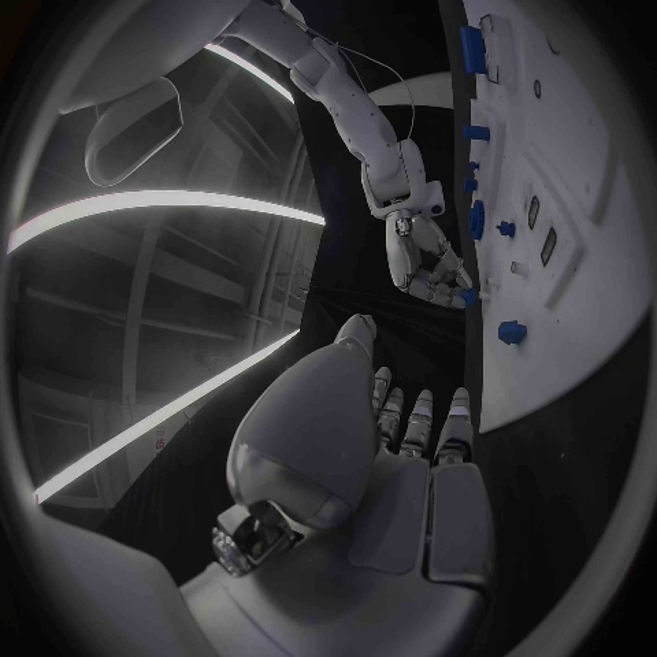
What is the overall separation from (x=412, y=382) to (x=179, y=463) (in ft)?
3.919

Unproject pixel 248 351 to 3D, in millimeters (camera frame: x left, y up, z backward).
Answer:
(946, -191, -2014)

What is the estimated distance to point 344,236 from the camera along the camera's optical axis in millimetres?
1323

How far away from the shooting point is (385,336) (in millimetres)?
1053

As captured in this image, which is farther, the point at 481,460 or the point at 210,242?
the point at 210,242

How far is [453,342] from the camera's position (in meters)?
0.866

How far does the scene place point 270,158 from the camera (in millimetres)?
2040

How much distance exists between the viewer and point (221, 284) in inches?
70.78

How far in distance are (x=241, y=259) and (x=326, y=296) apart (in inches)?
55.80

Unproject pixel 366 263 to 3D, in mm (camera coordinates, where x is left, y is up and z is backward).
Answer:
(-233, 360, -1228)

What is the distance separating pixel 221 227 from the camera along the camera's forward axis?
183.3 cm

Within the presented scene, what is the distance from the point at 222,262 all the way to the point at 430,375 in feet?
7.354

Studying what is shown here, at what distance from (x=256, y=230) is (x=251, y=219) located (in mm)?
136

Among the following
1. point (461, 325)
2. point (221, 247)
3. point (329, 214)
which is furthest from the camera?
point (221, 247)

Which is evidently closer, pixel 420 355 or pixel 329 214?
pixel 420 355

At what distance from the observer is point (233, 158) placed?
1732 mm

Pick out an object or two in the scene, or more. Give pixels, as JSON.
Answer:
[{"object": "board", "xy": [590, 315]}]

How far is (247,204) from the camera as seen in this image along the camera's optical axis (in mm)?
1362
